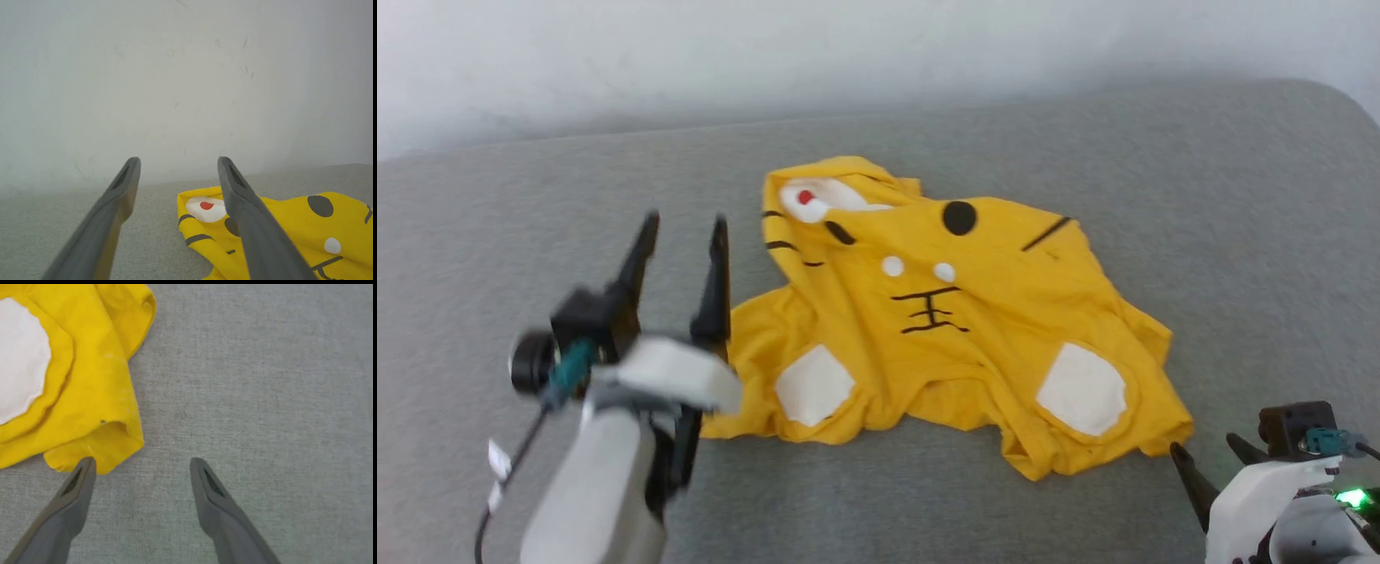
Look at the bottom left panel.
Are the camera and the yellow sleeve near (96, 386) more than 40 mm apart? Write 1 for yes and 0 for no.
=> 1
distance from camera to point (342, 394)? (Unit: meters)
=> The depth is 0.162 m.
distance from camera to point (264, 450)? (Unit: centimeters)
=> It's roughly 14.1 cm from the lens.
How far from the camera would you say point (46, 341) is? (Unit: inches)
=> Approximately 4.4 in.
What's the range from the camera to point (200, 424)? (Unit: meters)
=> That's 0.136 m.
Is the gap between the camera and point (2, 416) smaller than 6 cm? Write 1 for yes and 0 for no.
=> 0
